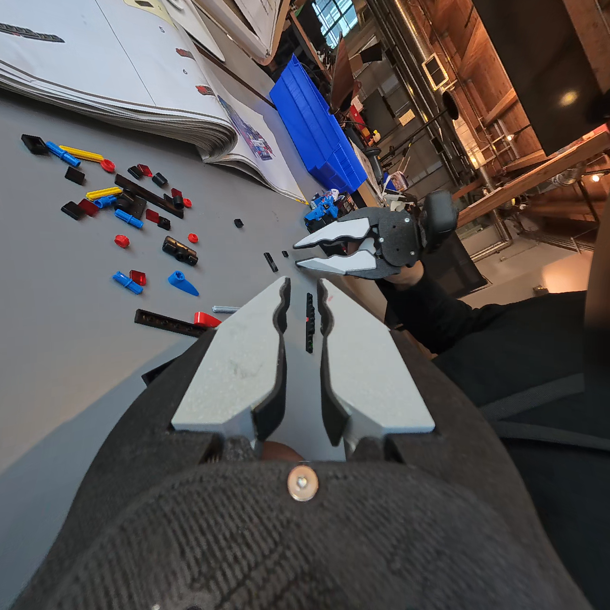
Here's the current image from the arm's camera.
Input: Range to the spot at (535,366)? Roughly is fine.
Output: approximately 27 cm
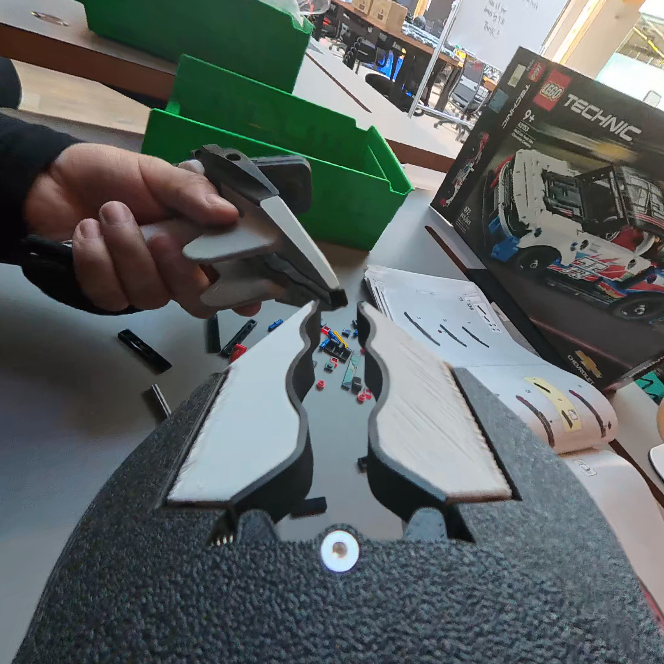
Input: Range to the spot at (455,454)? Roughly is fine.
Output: approximately 7 cm
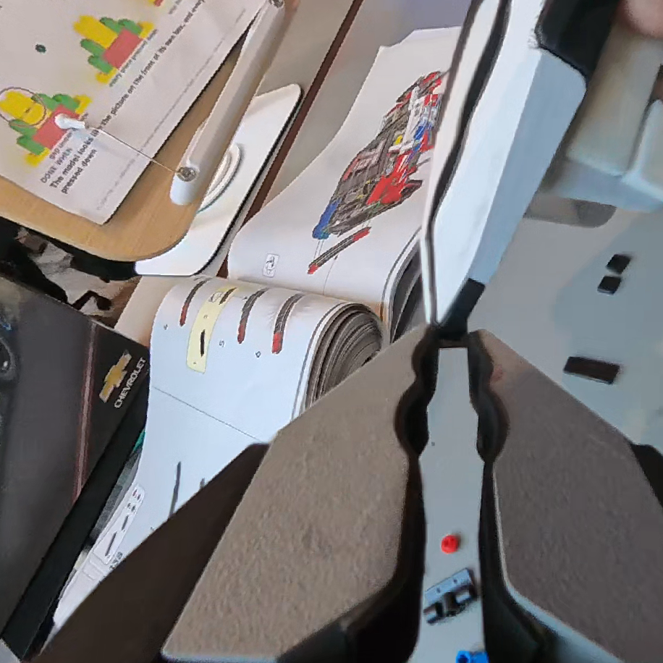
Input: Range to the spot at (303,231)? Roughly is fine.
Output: approximately 42 cm
